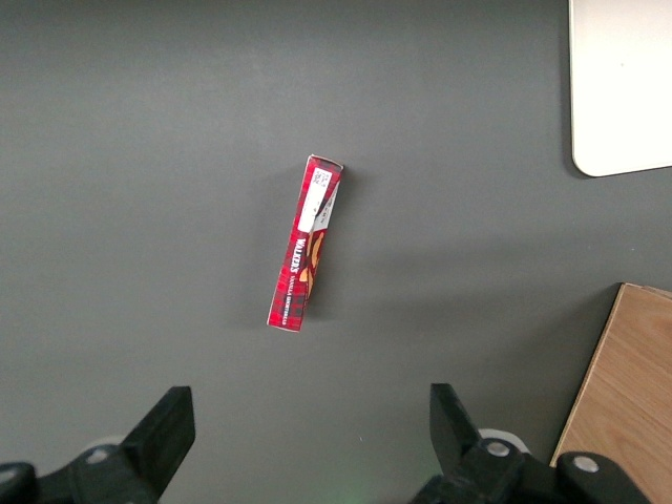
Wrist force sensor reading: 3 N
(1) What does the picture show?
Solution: A slim red tartan-patterned box lies on a grey surface, with black gripper fingers at the bottom, a wooden object at the lower right and a pale, round-cornered object at the upper right.
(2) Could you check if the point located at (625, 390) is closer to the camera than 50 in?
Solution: Yep.
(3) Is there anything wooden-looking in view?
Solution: Yes, there is.
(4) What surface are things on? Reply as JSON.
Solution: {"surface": "plain, smooth, grey"}
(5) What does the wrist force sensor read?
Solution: 3 N
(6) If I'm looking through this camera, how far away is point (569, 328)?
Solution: 23.4 in.
